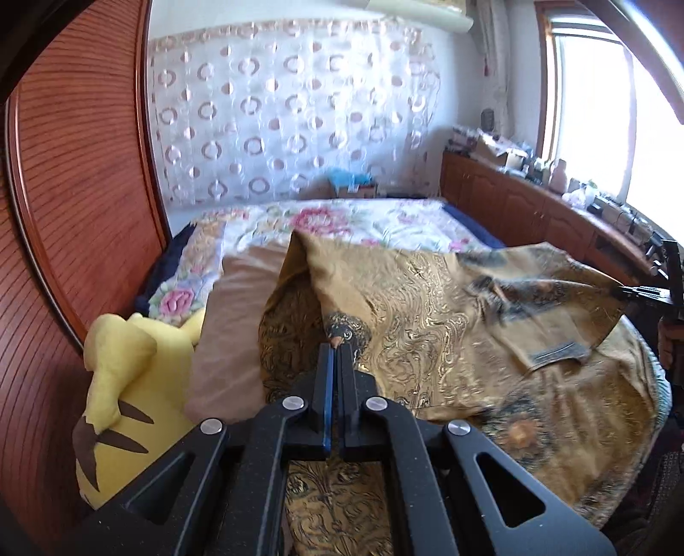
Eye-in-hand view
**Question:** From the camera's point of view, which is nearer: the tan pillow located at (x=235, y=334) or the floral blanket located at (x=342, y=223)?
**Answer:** The tan pillow.

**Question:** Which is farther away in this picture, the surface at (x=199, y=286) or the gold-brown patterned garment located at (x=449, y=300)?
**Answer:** The surface at (x=199, y=286).

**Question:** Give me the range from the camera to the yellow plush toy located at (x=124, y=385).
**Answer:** 26.6 cm.

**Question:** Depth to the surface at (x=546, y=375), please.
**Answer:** 19.0 cm.

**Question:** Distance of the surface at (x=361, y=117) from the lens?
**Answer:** 161.2 cm.

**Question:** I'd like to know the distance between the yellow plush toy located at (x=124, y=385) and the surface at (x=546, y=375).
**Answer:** 51.3 cm.

